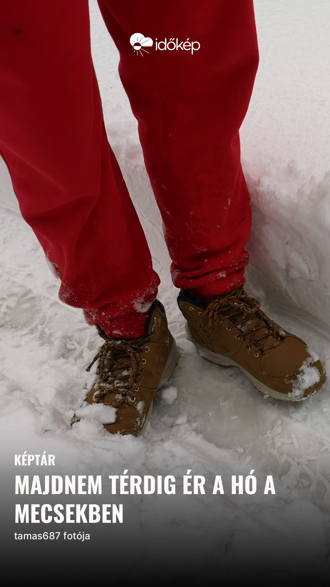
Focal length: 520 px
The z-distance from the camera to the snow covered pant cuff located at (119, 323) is 83.5 cm.
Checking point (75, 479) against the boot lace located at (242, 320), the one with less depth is point (75, 479).
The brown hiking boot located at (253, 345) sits 83.6 cm from the camera.
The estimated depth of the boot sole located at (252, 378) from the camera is 84.4 cm.
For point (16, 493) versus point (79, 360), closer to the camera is point (16, 493).
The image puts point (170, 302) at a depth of 105.1 cm.
